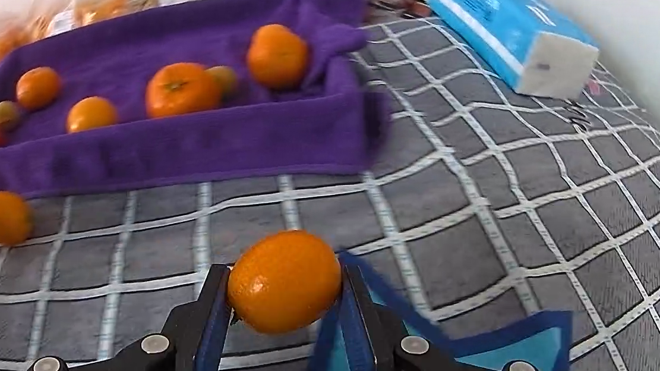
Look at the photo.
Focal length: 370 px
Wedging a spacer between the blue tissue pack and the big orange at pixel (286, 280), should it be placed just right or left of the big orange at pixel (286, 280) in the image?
right
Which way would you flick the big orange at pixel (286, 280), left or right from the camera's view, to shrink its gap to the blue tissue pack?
right
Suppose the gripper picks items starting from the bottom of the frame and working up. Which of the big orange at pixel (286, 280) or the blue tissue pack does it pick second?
the blue tissue pack
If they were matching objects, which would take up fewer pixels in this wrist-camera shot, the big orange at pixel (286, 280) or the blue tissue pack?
the blue tissue pack
